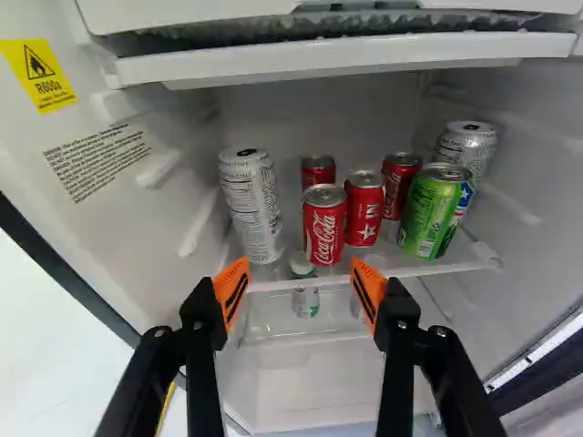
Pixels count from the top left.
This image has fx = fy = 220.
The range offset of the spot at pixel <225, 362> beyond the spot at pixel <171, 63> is 19 cm.
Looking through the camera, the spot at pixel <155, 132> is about 20 cm away.
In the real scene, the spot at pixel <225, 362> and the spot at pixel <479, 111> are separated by 52 cm, point to point.
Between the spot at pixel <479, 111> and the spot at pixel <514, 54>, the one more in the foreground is the spot at pixel <514, 54>.
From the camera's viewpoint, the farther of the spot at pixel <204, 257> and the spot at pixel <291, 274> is the spot at pixel <291, 274>.
